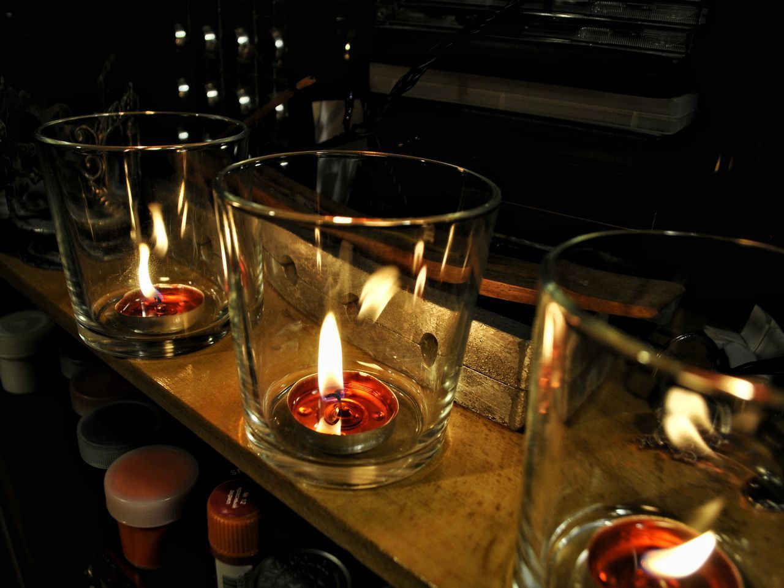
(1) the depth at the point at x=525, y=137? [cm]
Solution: The camera is 37.5 centimetres from the point at x=525, y=137.
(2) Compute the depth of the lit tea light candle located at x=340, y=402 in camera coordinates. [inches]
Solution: It's 12.1 inches away.
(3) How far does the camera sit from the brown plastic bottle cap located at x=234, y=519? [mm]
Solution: I'd say 344 millimetres.
